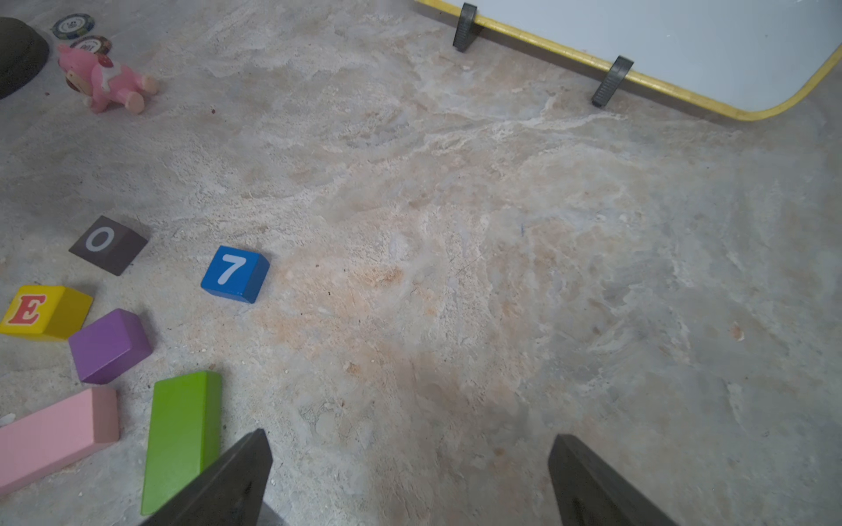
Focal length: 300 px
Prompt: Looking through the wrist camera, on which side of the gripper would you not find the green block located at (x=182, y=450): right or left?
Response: right

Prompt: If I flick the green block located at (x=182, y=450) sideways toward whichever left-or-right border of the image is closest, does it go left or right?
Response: left

